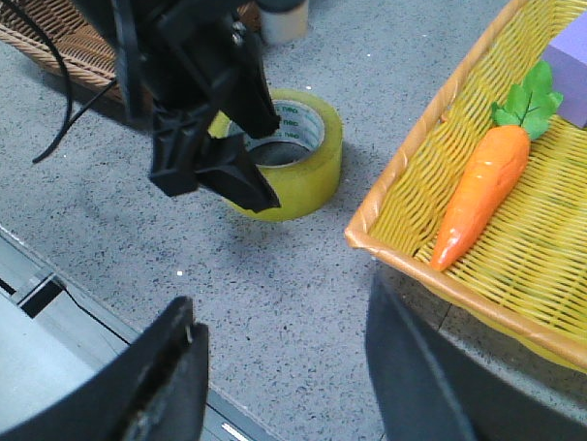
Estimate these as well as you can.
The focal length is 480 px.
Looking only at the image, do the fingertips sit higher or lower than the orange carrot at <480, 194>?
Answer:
lower
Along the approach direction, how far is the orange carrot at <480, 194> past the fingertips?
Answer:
~0.225 meters
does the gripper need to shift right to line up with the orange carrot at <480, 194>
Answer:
yep
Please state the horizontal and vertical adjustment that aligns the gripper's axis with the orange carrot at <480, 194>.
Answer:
0.143 meters right, then 0.048 meters down
